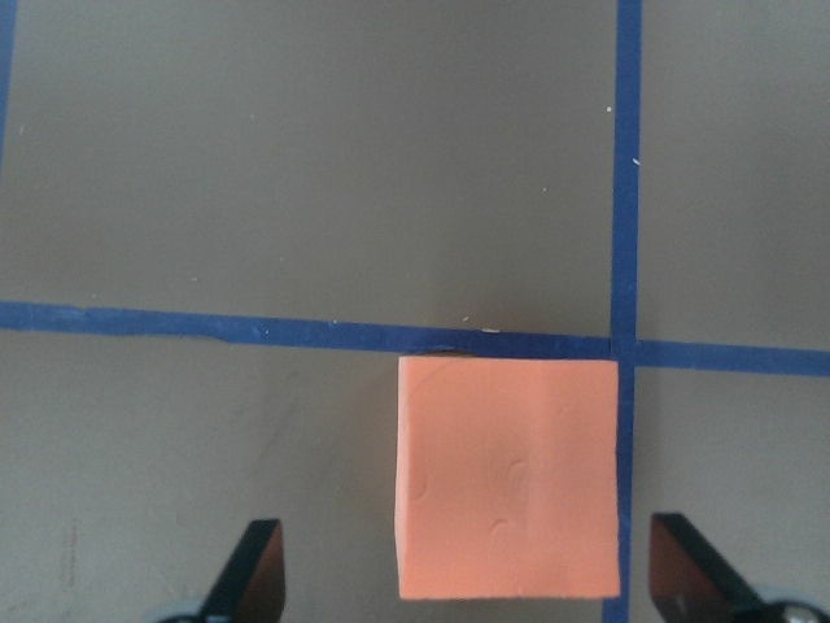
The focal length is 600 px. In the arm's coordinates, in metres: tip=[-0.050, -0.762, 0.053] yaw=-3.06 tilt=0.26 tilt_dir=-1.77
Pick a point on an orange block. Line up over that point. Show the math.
Orange block: at (506, 496)
Where the gripper would land: (462, 530)
Gap right in the picture ≈ 0.011 m
Gap up in the picture ≈ 0.008 m
Picture right, in the arm's axes = (cos(yaw), sin(yaw)) = (cos(-3.06), sin(-3.06)) = (-0.997, -0.082)
Picture up, in the arm's axes = (-sin(yaw), cos(yaw)) = (0.082, -0.997)
Move = gap right · picture right + gap up · picture up = 0.011 · (-0.997, -0.082) + 0.008 · (0.082, -0.997) = (-0.010, -0.009) m
Target = tip + move = (-0.050, -0.762) + (-0.010, -0.009) = (-0.060, -0.771) m
Length of the move = √((-0.010)² + (-0.009)²) = 0.013 m
Already lined up (within 0.02 m)? 0.013 < 0.02, so yes
